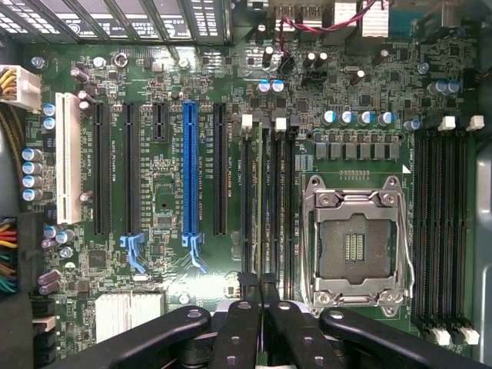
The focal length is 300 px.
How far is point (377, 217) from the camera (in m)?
0.212
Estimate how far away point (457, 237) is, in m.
0.217
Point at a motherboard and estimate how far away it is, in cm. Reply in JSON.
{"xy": [217, 164], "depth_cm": 21.3}
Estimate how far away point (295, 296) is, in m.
0.217
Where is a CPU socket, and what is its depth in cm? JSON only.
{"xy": [356, 263], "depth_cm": 21.7}
